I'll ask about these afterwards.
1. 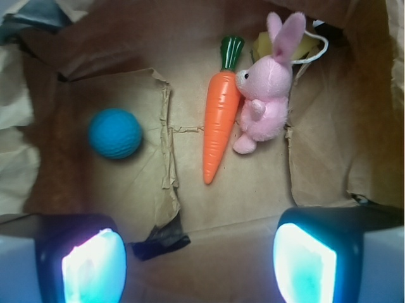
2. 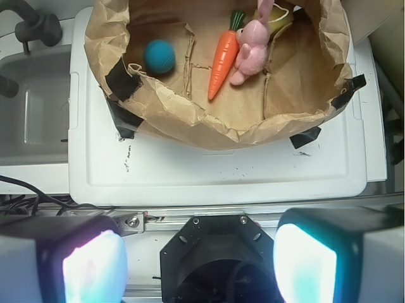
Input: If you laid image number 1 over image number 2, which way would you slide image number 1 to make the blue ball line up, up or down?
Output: up
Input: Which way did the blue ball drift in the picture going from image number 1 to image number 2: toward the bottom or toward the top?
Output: toward the top
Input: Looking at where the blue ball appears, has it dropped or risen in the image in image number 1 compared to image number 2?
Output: dropped
